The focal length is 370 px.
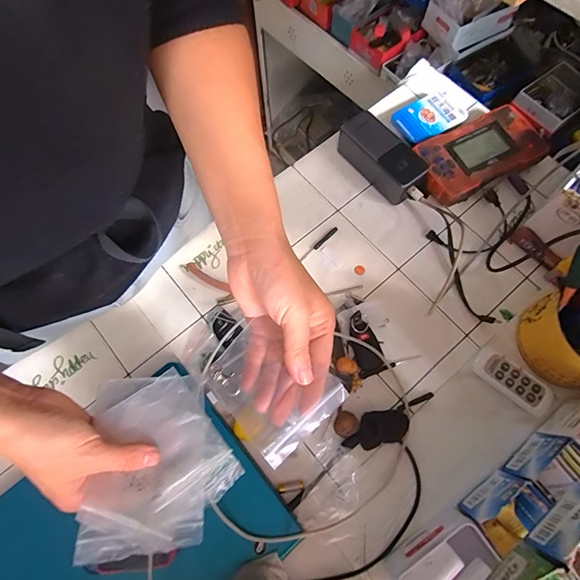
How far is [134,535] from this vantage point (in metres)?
0.258

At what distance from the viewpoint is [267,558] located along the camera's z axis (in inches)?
14.43

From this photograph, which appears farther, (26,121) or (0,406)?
(0,406)

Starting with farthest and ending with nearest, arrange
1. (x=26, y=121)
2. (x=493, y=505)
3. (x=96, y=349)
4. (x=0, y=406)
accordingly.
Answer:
1. (x=96, y=349)
2. (x=493, y=505)
3. (x=0, y=406)
4. (x=26, y=121)

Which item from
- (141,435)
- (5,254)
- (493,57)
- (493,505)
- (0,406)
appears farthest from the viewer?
(493,57)

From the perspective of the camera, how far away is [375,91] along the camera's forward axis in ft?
2.716

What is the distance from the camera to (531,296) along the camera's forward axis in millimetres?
483

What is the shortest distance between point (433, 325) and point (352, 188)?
226mm

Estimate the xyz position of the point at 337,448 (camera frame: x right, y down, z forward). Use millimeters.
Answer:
(53, 178, 414)

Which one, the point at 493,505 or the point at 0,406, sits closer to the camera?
the point at 0,406

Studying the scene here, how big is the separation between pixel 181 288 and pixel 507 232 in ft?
1.487

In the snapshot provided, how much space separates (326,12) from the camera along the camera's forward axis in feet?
2.686

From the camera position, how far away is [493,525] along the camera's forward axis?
1.227 feet

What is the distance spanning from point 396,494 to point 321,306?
270 millimetres

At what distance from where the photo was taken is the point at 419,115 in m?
0.553

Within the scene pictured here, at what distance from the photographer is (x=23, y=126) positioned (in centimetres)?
16.8

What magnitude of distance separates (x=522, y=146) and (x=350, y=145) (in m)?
0.241

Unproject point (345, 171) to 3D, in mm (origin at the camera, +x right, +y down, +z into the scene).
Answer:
(83, -178, 551)

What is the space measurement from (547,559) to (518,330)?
0.256 metres

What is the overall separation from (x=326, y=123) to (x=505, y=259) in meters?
0.978

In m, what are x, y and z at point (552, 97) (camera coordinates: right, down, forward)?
(0.496, -0.364, 0.696)

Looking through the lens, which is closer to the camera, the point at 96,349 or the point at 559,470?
the point at 559,470

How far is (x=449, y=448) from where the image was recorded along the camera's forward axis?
42.2cm
